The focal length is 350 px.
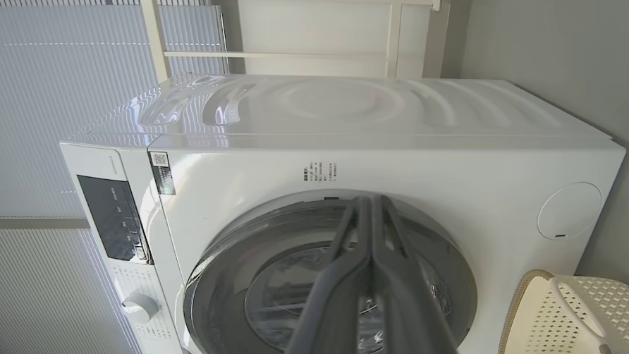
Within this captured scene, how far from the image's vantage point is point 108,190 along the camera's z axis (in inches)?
19.34

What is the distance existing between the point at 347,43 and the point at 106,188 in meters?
0.891

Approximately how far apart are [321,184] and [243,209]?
10.9cm

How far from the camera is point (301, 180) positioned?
453 mm

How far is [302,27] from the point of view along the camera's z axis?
1.133 metres

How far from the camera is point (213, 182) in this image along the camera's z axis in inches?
18.29

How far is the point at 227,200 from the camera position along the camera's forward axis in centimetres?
47.4

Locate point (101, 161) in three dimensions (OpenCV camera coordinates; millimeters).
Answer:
(-266, -21, 471)

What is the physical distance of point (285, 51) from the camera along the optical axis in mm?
1169

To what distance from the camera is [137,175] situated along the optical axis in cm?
47.2

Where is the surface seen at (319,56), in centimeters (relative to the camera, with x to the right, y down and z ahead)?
(1.9, -40.9, 115.9)

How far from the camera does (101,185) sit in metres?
0.490

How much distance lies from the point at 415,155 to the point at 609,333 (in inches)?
11.35

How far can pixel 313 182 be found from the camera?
1.486 feet

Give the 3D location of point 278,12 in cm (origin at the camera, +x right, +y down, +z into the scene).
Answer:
(-11.5, -53.5, 111.6)
